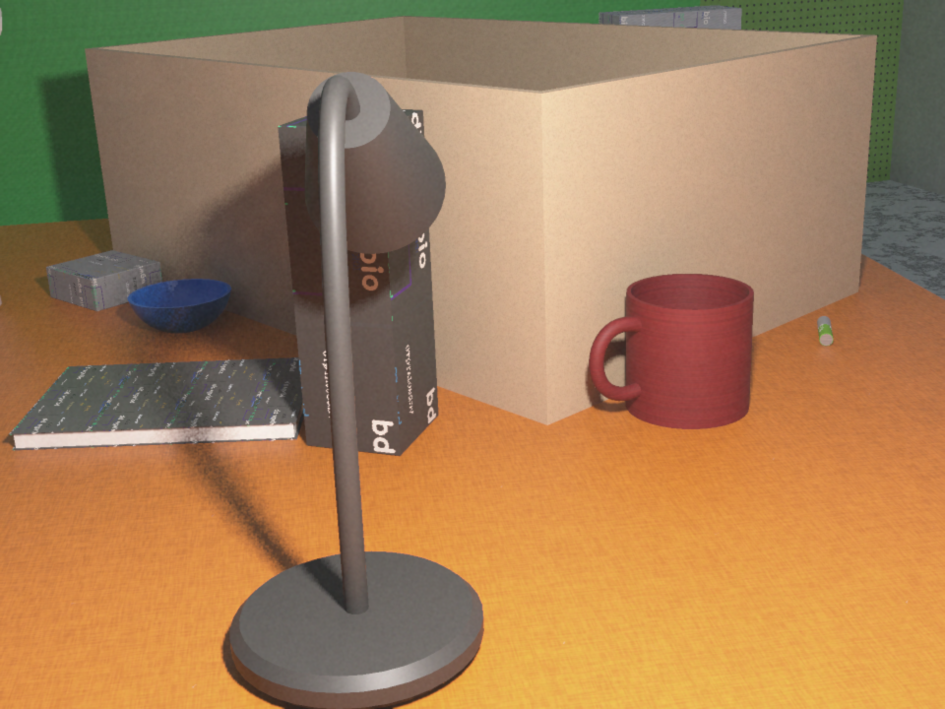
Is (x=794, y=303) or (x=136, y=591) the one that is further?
(x=794, y=303)

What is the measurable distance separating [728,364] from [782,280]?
0.712 feet

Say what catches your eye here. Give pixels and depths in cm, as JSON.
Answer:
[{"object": "bowl", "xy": [180, 296], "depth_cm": 107.7}, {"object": "battery", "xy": [825, 331], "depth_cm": 94.3}]

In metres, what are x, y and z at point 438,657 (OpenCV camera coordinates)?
(-0.015, 0.133, 0.535)

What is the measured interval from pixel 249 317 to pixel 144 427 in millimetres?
271

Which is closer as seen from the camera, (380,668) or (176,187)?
(380,668)

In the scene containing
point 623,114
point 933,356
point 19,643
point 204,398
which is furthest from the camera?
point 933,356

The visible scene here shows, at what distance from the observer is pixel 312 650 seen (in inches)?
21.27

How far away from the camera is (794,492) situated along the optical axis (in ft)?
2.321

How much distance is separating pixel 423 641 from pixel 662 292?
385 millimetres

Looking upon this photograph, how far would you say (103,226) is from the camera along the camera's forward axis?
1420 millimetres

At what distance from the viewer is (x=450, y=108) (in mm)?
805

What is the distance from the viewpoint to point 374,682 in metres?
0.520

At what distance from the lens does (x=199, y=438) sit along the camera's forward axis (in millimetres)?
809

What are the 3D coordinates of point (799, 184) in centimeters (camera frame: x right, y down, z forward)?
(26.1, -13.5, 96.6)

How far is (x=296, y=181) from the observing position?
2.411ft

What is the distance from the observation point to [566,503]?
0.705 m

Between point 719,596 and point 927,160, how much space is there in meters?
5.010
